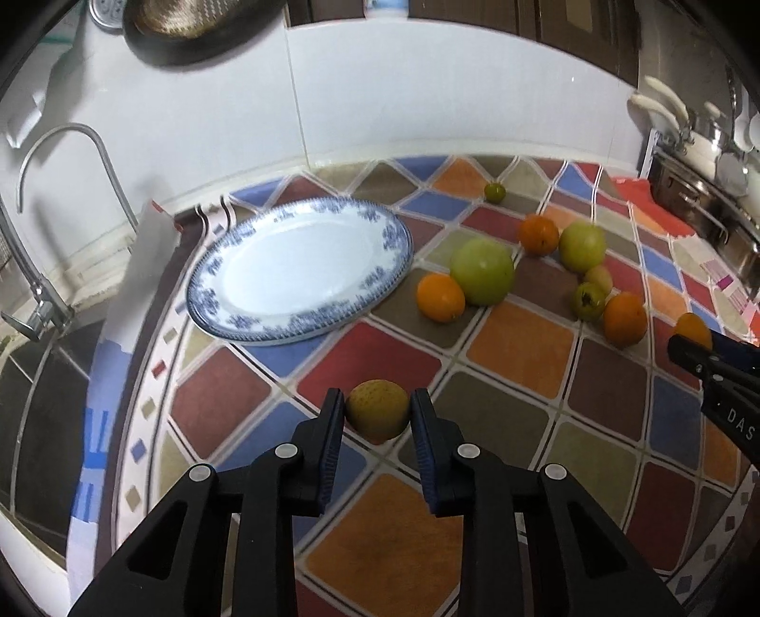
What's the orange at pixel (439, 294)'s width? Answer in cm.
~3.3 centimetres
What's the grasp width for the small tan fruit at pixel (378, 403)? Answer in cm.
~2.6 centimetres
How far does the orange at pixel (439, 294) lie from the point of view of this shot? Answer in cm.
~18.6 centimetres
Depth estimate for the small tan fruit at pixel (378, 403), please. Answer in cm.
~10.6 centimetres
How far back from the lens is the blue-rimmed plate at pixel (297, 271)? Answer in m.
~0.251 metres
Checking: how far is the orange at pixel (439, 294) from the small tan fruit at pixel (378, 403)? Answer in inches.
~4.0 inches
